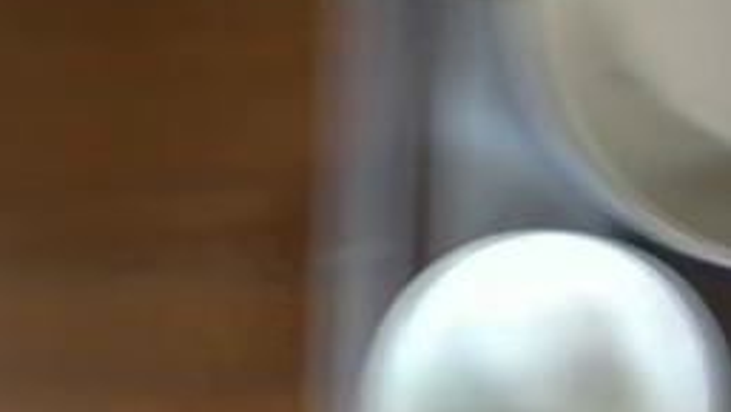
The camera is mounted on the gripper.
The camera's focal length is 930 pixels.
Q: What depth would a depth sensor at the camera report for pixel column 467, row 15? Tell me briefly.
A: Close to 0.388 m.
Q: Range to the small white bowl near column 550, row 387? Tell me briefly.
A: 0.384 m.
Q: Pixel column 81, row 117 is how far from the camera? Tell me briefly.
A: Depth: 0.380 m.
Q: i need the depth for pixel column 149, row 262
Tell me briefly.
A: About 0.380 m from the camera.
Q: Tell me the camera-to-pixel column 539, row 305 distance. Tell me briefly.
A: About 0.383 m from the camera.
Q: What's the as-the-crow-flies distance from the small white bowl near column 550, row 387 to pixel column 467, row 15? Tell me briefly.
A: My estimate is 0.157 m.
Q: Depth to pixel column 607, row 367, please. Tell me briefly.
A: Roughly 0.381 m.
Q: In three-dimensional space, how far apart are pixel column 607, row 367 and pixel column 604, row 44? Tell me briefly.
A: Straight line: 0.130 m.
